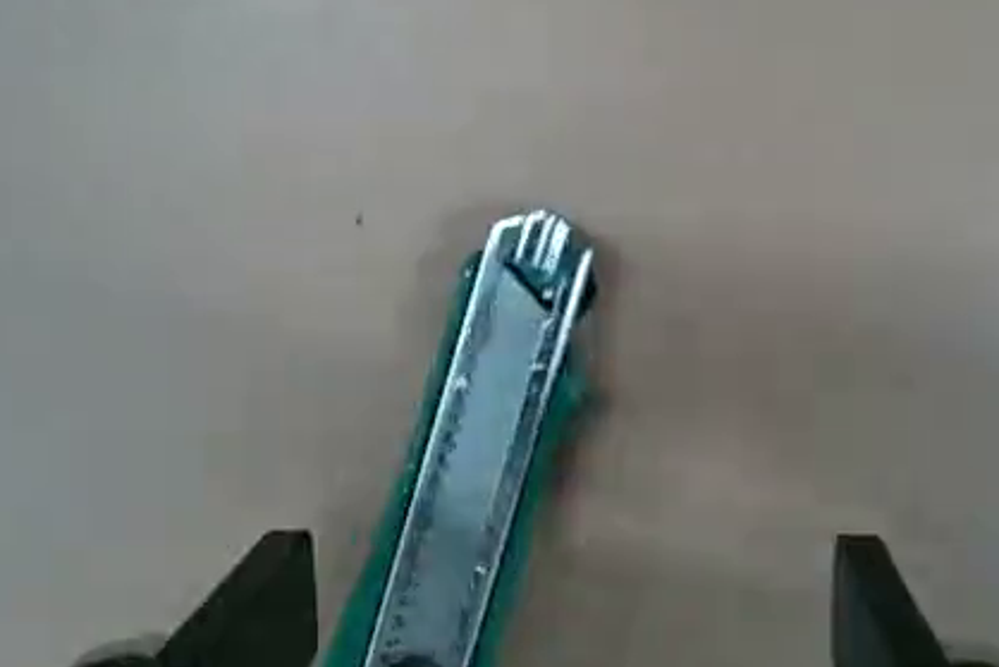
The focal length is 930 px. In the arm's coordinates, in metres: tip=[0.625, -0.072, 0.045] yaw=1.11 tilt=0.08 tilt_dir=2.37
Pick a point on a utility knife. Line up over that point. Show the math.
Utility knife: at (472, 491)
Spot straight below the gripper: (587, 480)
Offset right in the picture ≈ -0.022 m
Offset up in the picture ≈ 0.002 m
Picture right, in the arm's axes = (cos(yaw), sin(yaw)) = (cos(1.11), sin(1.11)) = (0.445, 0.896)
Picture up, in the arm's axes = (-sin(yaw), cos(yaw)) = (-0.896, 0.445)
Move = offset right * picture right + offset up * picture up = -0.022 * (0.445, 0.896) + 0.002 * (-0.896, 0.445) = (-0.012, -0.019) m
Target = tip + move = (0.625, -0.072) + (-0.012, -0.019) = (0.613, -0.091) m
Length of the move = sqrt((-0.012)^2 + (-0.019)^2) = 0.022 m
Lined up already (within 0.02 m)? 0.022 >= 0.02, so no
